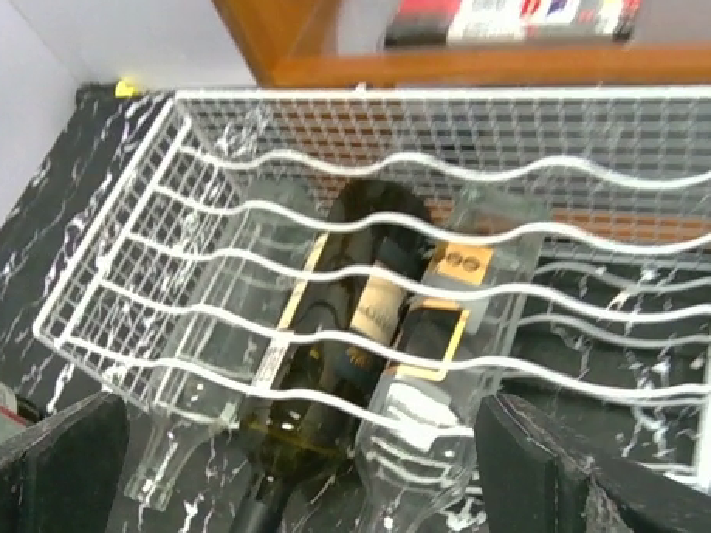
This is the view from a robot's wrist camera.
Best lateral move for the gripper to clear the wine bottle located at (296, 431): right.
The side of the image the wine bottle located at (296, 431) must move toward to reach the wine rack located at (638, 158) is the right.
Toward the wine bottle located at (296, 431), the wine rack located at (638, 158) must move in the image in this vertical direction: down.
